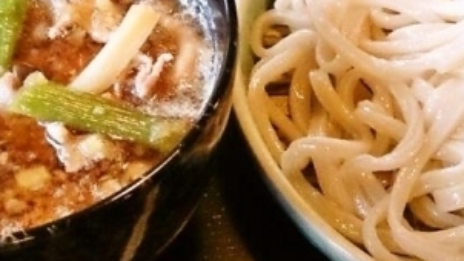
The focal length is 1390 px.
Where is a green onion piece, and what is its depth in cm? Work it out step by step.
Position in the image: (97, 115)
Edge pixels: (14, 95), (182, 137)
Size in pixels = sqrt((182 - 14)^2 + (137 - 95)^2) = 173 px
Actual size: about 5.2 cm
Depth = focal length * actual size / size in pixels = 1390 * 5.2 / 173 = 41.8 cm
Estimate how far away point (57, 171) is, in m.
0.415
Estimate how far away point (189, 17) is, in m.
0.455
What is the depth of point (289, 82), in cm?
51.1
